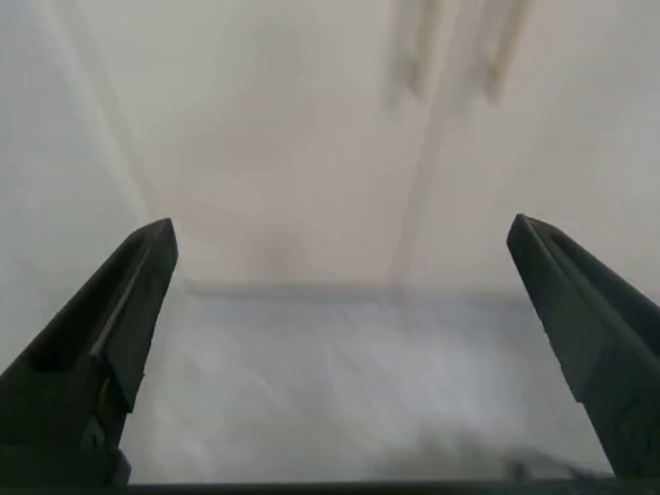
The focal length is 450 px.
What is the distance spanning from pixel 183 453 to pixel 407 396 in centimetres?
39.9

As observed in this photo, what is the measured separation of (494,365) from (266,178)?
57.0cm

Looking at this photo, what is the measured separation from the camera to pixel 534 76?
0.409 m

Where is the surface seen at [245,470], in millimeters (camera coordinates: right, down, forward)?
(-140, 371, 730)

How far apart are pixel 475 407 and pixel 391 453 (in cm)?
16.8

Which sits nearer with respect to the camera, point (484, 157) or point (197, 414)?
point (484, 157)

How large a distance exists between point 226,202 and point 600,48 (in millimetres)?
406

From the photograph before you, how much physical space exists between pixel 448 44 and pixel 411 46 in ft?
0.103

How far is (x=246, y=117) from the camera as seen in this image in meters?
0.451

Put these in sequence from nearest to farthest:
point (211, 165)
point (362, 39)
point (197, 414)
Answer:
1. point (362, 39)
2. point (211, 165)
3. point (197, 414)

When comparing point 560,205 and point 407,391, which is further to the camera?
point 407,391

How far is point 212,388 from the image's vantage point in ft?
2.588

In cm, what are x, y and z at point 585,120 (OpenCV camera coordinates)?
(24.9, -12.4, 44.4)

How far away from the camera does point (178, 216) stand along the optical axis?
1.853 feet

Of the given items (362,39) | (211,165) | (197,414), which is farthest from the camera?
(197,414)

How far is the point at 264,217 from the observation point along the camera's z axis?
22.15 inches

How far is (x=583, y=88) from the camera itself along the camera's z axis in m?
0.418

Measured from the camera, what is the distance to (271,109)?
44.3cm

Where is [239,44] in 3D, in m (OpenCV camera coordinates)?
(-0.080, -0.179, 0.394)

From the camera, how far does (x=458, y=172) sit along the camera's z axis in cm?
49.6

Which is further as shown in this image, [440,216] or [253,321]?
[253,321]

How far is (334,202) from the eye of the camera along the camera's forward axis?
0.536 metres

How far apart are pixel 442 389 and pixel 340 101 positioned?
1.875 ft
